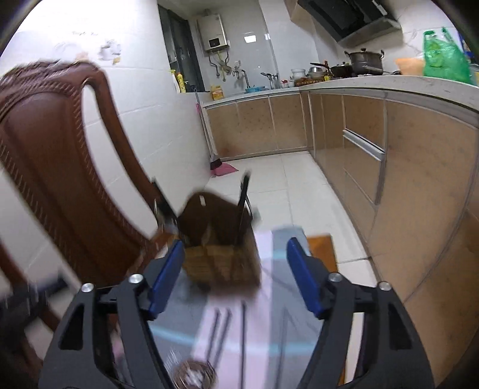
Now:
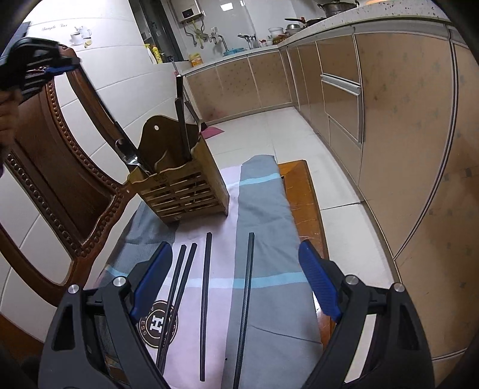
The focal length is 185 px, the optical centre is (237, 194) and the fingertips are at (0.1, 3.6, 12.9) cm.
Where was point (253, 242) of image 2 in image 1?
[286, 315]
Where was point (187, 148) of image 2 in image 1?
[236, 230]
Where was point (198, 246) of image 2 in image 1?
[234, 314]
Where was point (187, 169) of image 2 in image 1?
[232, 249]
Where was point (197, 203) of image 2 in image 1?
[235, 277]
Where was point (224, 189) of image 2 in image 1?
[259, 264]
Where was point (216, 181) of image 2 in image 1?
[256, 260]
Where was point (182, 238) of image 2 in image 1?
[215, 302]
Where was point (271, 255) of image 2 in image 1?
[303, 329]
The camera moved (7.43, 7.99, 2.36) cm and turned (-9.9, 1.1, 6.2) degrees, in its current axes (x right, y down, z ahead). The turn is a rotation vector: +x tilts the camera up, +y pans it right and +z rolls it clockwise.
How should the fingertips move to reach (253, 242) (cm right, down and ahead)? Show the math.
In image 1: (286, 315)
Lens distortion: too large to triangulate
Depth by eye ≈ 26.7 cm
Right of the camera ≈ 2.4 cm
Down from the camera ≈ 7.1 cm
Offset = (right, down, depth) − fingertips = (2.4, 7.1, 26.7) − (0.1, 3.6, 12.9) = (2.3, 3.5, 13.8) cm
Between the fingers? no
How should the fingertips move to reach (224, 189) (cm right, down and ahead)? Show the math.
In image 1: (259, 264)
Lens distortion: too large to triangulate
Depth by eye ≈ 34.8 cm
Right of the camera = (x − centre x) × depth ÷ focal length = (224 − 237) × 34.8 ÷ 185 = -2.4 cm
Down from the camera = (y − centre y) × depth ÷ focal length = (189 − 194) × 34.8 ÷ 185 = -0.9 cm
Offset = (right, down, depth) − fingertips = (-2.4, -0.9, 34.8) − (0.1, 3.6, 12.9) = (-2.5, -4.5, 21.9) cm
Between the fingers? no
